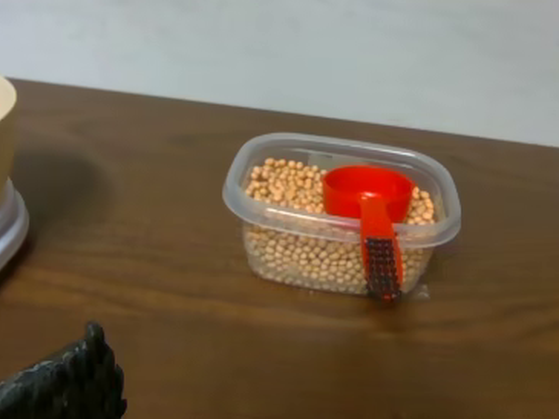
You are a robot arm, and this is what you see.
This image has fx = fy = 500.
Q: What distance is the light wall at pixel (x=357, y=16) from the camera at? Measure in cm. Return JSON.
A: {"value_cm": 54.3}
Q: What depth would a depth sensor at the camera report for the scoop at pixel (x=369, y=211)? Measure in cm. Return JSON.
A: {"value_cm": 30.7}
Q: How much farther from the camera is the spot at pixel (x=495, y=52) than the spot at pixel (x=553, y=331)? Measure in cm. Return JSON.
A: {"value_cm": 21.9}
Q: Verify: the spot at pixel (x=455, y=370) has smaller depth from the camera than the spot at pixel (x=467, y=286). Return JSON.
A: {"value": true}
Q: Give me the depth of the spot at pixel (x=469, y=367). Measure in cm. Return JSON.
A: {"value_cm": 30.0}
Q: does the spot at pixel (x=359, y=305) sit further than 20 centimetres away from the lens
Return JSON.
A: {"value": true}
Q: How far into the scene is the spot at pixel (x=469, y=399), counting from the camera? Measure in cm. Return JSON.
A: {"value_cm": 28.0}
